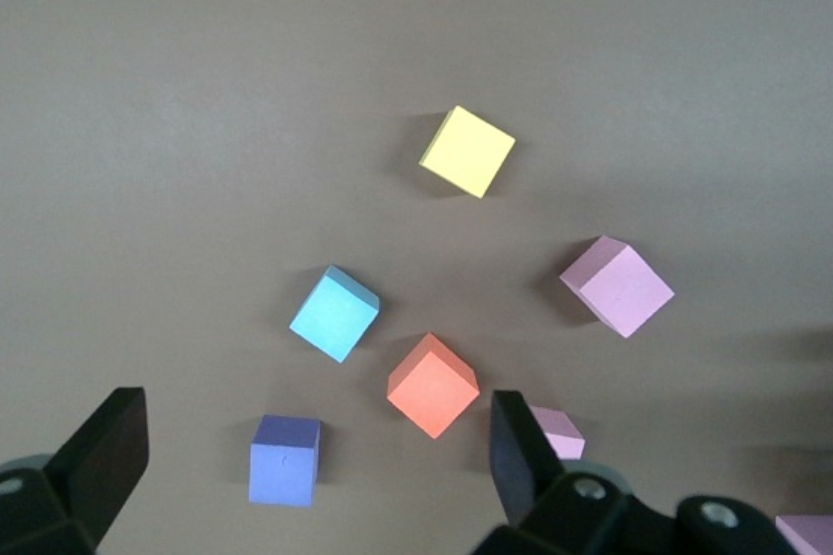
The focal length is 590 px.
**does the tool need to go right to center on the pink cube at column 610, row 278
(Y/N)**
Y

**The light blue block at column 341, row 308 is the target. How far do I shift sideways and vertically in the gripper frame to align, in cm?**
left: 0.2 centimetres / down: 6.8 centimetres

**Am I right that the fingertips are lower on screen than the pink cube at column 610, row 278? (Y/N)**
Y

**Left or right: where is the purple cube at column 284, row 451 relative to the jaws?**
left

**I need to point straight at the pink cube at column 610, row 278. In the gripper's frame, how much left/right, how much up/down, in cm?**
right: 23.9 centimetres / down: 3.7 centimetres

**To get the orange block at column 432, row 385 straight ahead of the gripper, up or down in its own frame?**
down

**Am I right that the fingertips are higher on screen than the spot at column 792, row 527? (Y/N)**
Y

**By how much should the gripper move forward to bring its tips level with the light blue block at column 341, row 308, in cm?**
approximately 36.9 centimetres

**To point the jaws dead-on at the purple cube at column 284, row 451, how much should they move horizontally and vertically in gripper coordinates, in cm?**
left: 5.7 centimetres / down: 20.7 centimetres

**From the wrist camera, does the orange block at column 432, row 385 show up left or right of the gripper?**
right

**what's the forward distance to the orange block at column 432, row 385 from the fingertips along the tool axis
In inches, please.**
approximately 14.3 inches

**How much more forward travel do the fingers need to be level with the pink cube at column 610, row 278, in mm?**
approximately 357 millimetres

